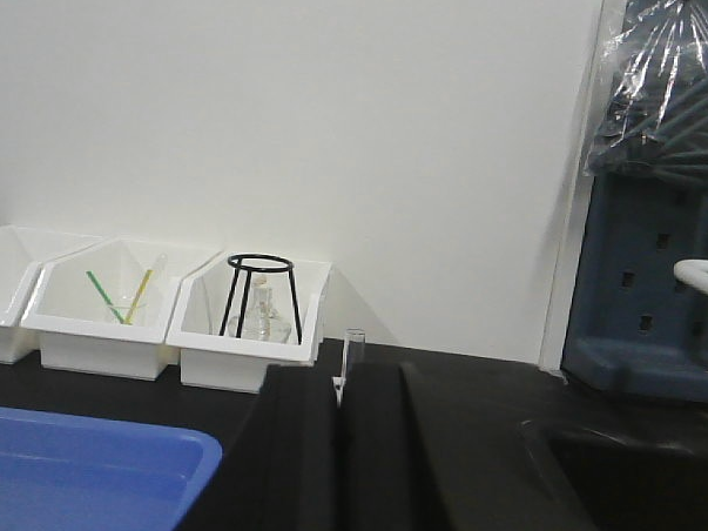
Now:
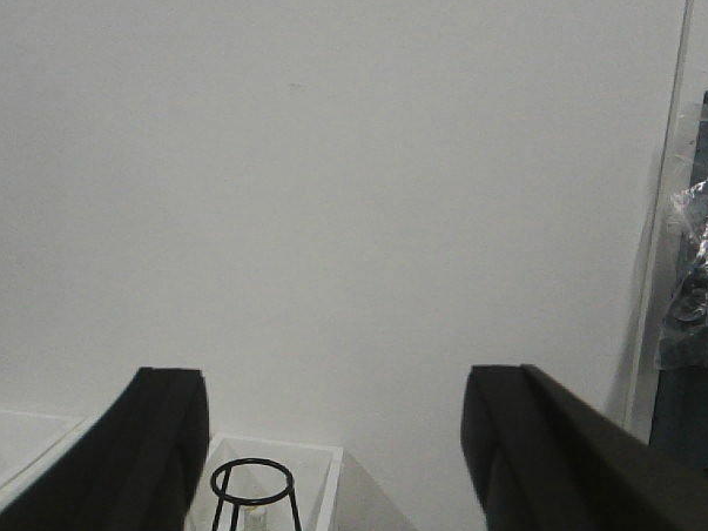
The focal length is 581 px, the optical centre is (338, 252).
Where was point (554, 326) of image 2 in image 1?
[508, 159]
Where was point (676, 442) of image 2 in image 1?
[601, 250]
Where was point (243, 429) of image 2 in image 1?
[248, 248]
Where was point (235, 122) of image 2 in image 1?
out of view
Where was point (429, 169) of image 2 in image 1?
[410, 22]
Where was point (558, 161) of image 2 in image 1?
[517, 16]
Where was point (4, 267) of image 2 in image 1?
[41, 103]
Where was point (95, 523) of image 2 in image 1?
on the gripper
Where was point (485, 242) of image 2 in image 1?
[454, 87]
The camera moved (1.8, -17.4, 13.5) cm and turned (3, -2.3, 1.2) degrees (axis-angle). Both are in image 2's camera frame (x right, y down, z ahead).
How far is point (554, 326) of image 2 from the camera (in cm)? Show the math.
In image 1: (508, 159)
Lens distortion: small
With the camera's turn undone = (508, 159) rotated by (-3, 2.3, -1.2) degrees = (531, 185)
Disparity in y = 185 - 326 = -141 px
Pixels from centre = 185 - 252 = -67 px
Depth = (focal length × move down - pixels from centre × move ahead) / disparity = (581 × (-17.4) - (-67) × 13.5) / (-141) = (-10109.4 - (-904.5)) / (-141) = -9204.9 / (-141) = 65.3 cm
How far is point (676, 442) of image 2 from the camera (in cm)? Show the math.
In image 1: (601, 250)
Lens distortion: small
With the camera's turn undone = (601, 250) rotated by (-3, 2.3, -1.2) degrees = (630, 275)
Disparity in y = 275 - 442 = -167 px
Pixels from centre = 275 - 252 = 23 px
Depth = (focal length × move down - pixels from centre × move ahead) / disparity = (581 × (-17.4) - 23 × 13.5) / (-167) = (-10109.4 - 310.5) / (-167) = -10419.9 / (-167) = 62.4 cm
